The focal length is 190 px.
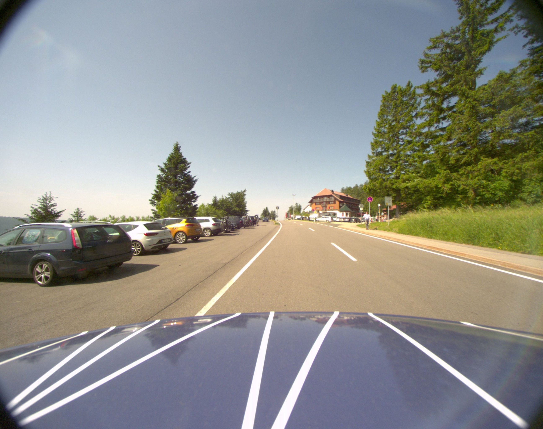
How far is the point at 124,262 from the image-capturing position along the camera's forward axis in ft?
18.2

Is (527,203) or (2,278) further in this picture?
(527,203)

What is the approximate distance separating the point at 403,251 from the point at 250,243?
7.75m

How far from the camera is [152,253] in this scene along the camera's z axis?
9.16m

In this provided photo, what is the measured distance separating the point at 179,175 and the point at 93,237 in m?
20.1

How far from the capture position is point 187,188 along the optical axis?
23.9 metres

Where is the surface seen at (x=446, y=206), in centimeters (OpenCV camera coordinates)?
(1796, -101, 1964)

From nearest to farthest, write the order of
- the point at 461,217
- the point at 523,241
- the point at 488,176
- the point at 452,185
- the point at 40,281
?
1. the point at 40,281
2. the point at 523,241
3. the point at 461,217
4. the point at 488,176
5. the point at 452,185

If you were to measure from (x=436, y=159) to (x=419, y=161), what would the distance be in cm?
131

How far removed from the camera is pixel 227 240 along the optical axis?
1313cm

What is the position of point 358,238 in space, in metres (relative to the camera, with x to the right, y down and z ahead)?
(5.86, 1.48, 12.94)

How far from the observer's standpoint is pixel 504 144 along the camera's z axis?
1582 cm

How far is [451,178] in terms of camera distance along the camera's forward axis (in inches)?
689

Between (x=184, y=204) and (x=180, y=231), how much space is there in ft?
52.1

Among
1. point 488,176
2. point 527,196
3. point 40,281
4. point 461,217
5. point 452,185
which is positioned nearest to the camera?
point 40,281

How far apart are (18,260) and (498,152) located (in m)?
28.3

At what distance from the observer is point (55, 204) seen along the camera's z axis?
19270 millimetres

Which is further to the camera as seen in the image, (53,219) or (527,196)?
(53,219)

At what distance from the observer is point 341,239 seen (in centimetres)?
1254

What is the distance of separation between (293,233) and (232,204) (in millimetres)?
38503

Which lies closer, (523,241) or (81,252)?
(81,252)

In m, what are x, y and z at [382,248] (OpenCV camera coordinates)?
(5.27, 1.52, 9.11)

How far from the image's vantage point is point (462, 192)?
65.9 ft
